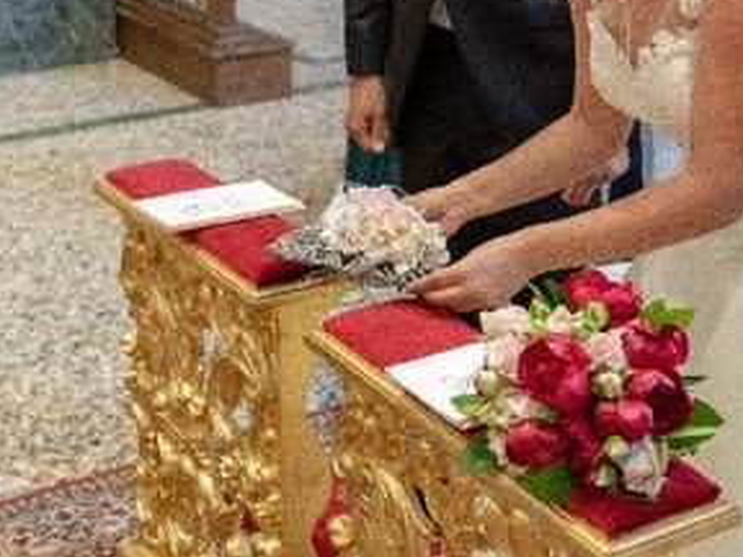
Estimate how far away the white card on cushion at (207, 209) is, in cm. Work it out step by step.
Edge pixels: (132, 205), (303, 207)
Actual size ≈ 27.9 cm
Size in pixels = √((303 − 132)² + (207 − 205)²) = 171 px
Focal length ≈ 1400 px
Depth = focal length × actual size / size in pixels = 1400 × 27.9 / 171 = 228.4 cm
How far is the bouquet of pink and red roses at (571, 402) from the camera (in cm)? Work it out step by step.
Edge pixels: (455, 407), (715, 409)
Actual size ≈ 25.5 cm
Size in pixels = √((715 − 455)² + (409 − 407)²) = 260 px
Depth = focal length × actual size / size in pixels = 1400 × 25.5 / 260 = 137.3 cm
